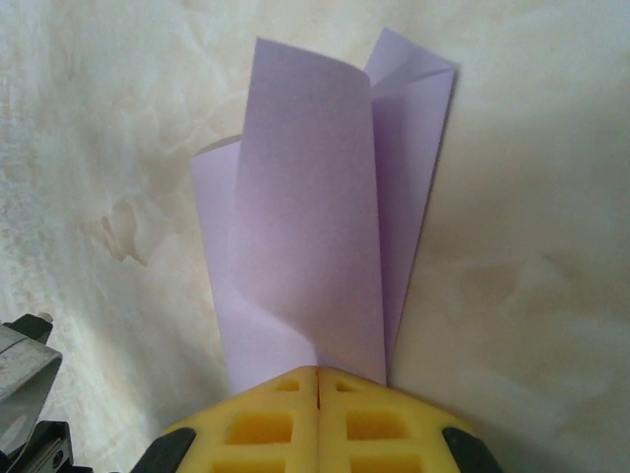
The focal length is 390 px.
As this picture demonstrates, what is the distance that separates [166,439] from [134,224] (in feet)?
0.370

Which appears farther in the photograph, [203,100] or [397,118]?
[203,100]

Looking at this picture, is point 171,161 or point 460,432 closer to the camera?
point 460,432

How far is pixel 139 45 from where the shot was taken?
0.127 m

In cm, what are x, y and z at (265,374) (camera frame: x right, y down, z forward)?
(-1.4, 3.7, 10.6)

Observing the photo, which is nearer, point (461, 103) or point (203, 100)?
point (461, 103)

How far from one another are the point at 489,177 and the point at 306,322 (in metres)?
0.045

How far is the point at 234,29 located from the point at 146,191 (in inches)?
2.89

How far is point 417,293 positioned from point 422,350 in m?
0.011

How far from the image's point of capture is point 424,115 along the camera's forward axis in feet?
0.208

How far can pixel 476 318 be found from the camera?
0.213 feet

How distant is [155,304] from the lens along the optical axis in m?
0.156

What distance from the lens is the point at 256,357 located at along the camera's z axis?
10.7cm

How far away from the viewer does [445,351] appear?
2.77 inches

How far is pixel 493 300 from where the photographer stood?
0.063m

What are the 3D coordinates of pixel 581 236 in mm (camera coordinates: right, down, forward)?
(37, -1, 53)

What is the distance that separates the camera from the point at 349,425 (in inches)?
2.80

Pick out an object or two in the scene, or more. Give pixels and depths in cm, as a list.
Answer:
- paper (305, 246): 7.4 cm
